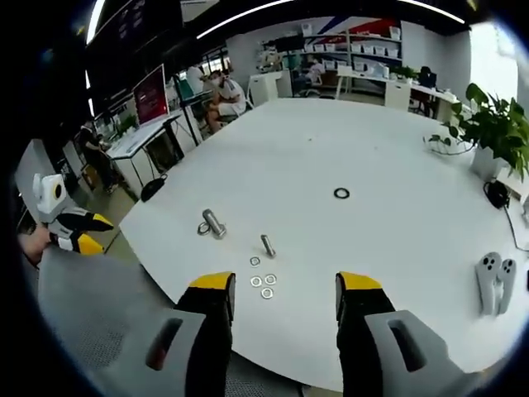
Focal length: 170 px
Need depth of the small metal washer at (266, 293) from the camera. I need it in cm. Roughly 24.9 centimeters from the viewpoint.
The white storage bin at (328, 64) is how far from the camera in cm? The white storage bin at (328, 64) sits about 421.8 centimeters away.
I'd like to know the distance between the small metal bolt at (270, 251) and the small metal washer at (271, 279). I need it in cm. Somewhere around 4.7 centimeters.
